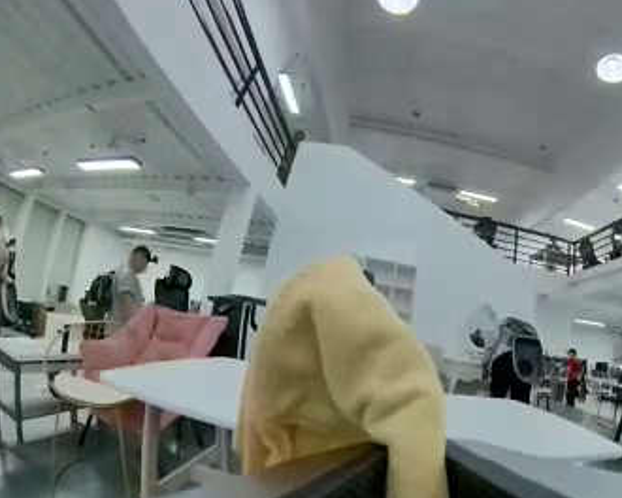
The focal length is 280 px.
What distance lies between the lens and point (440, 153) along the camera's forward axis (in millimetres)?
7312

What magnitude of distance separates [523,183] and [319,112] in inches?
240.14

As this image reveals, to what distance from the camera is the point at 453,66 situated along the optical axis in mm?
4833

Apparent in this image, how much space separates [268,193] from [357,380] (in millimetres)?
4041

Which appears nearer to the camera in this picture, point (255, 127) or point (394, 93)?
point (255, 127)

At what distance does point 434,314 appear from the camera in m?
3.42

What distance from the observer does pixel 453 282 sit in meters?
3.52

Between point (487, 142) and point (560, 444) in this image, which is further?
point (487, 142)

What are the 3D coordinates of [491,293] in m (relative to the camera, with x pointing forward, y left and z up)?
(3.452, -2.519, -0.572)

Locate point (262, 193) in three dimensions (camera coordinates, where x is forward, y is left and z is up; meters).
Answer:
(3.895, 0.627, 0.716)

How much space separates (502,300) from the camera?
342.0 cm

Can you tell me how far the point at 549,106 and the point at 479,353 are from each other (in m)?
5.46

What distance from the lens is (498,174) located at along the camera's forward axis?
7.05m

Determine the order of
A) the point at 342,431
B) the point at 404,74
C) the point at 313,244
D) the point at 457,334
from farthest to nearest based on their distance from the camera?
the point at 404,74 > the point at 313,244 > the point at 457,334 > the point at 342,431

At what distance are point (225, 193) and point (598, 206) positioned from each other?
9.19m

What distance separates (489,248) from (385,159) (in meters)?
5.37

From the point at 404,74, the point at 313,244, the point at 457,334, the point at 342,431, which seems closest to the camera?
the point at 342,431

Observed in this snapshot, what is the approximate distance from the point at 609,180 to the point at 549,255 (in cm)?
262.5

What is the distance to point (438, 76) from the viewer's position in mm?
5194

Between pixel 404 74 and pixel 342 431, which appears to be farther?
pixel 404 74

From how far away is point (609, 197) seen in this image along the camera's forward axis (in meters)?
4.93

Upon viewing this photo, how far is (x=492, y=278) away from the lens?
11.517ft

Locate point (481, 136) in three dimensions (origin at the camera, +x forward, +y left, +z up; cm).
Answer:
(620.3, -400.3, 302.9)
